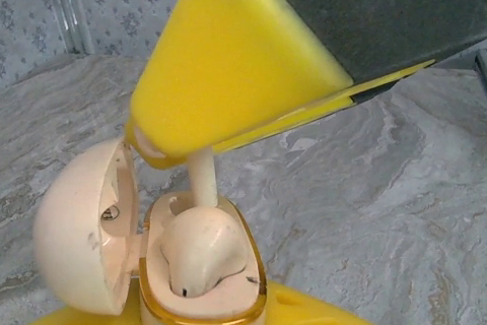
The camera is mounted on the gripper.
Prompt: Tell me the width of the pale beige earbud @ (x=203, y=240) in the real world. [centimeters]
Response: 1.4cm

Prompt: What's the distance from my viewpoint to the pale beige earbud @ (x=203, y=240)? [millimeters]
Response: 65mm

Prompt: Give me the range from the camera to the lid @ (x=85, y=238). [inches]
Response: 2.4in

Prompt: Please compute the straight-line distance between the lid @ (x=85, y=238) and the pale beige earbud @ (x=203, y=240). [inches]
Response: 0.7in

